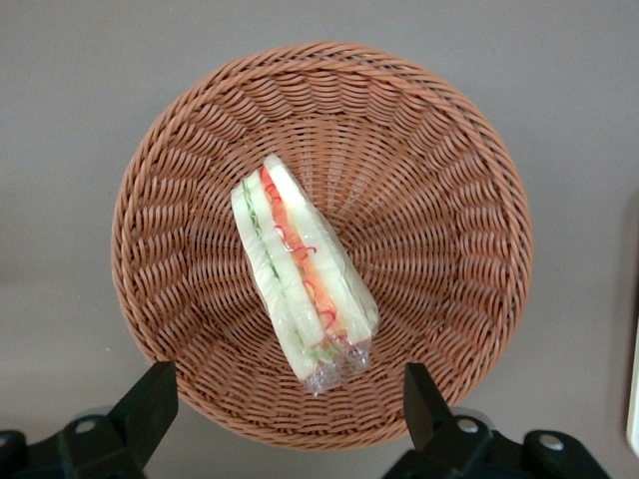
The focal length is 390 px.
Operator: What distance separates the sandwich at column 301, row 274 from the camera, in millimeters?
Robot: 223 mm
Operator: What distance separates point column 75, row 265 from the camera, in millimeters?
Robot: 329 mm
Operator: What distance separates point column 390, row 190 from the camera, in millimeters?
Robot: 297 mm
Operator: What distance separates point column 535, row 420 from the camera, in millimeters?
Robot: 357 mm
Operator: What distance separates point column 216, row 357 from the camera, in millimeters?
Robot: 317 mm
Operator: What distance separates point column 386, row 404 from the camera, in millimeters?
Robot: 309 mm
